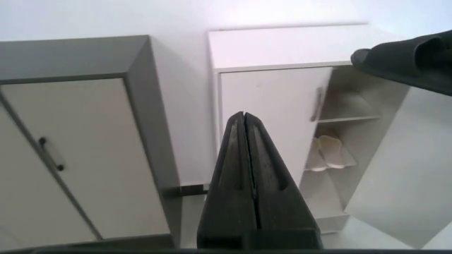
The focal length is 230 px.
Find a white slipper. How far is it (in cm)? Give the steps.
Location: (330, 144)
Edges: (320, 153), (340, 150)
Size in pixels = √((340 − 320)² + (153 − 150)²) = 20 px
Real size ≈ 6.6 cm
Depth = focal length × real size / size in pixels = 230 × 6.6 / 20 = 75.9 cm
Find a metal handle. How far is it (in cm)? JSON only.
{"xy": [318, 101], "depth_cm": 46.8}
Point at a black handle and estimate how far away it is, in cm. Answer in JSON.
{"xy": [58, 166], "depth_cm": 50.4}
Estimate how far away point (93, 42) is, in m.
0.537
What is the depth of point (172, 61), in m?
0.636
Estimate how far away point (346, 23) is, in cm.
62.5
